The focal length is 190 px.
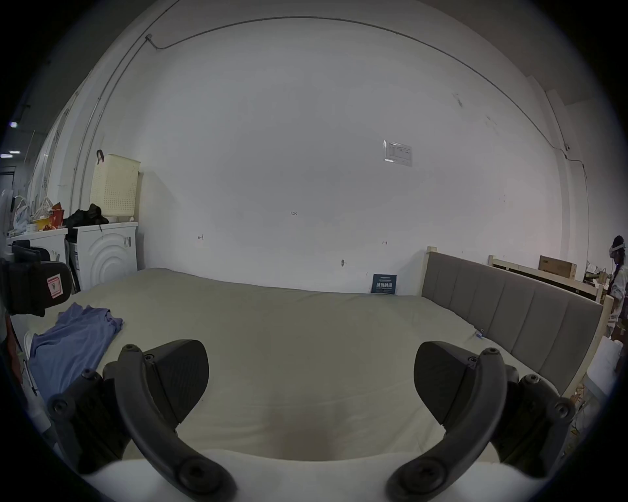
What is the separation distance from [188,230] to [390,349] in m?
1.36

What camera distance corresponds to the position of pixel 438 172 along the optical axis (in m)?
1.10

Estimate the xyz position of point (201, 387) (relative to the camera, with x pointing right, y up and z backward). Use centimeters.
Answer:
(-5.6, -6.8, -6.5)

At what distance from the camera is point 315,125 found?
3.437 ft

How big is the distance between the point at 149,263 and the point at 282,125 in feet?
4.80

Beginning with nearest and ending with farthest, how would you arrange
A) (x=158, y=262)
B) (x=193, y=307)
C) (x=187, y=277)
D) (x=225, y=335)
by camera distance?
(x=225, y=335), (x=193, y=307), (x=187, y=277), (x=158, y=262)

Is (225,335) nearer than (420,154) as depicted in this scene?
Yes

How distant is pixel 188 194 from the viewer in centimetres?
108.1

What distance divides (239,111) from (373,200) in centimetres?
113.7

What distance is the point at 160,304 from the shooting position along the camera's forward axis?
2.027 feet

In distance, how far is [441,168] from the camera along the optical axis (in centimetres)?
109.9

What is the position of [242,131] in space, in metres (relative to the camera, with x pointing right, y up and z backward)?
(-0.486, 0.817, -1.037)

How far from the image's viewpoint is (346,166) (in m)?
1.09

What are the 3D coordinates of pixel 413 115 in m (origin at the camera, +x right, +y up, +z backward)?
(0.756, 1.038, -1.037)

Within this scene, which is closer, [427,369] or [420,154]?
[427,369]

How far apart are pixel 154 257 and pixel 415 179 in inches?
80.64

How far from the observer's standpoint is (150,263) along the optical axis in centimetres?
112.6

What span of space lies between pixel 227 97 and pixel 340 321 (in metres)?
1.66

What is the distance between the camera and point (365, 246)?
116.2 centimetres

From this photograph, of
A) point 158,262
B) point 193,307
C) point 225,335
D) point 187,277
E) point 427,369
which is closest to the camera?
point 427,369

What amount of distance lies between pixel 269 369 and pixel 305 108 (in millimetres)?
1422

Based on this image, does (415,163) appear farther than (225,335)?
Yes

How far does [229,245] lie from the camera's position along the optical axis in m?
1.13
